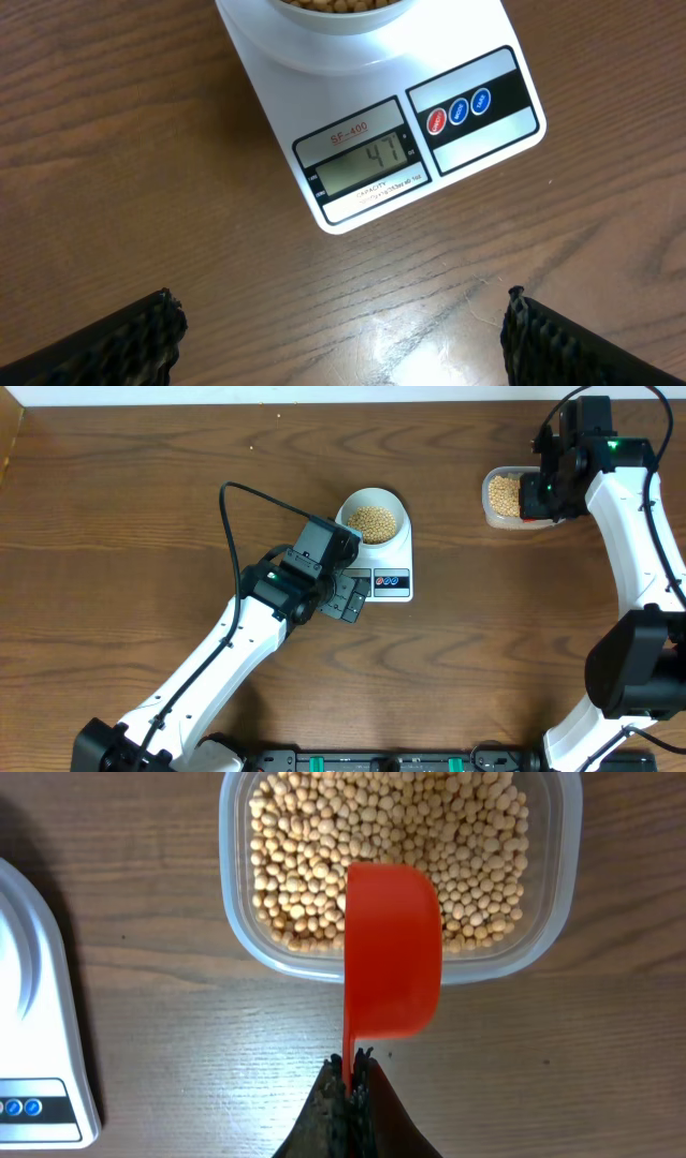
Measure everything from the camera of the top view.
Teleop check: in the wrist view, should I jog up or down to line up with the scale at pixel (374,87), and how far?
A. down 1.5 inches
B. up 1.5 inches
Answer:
B
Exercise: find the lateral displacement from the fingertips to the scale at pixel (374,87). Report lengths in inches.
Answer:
Right 0.7 inches
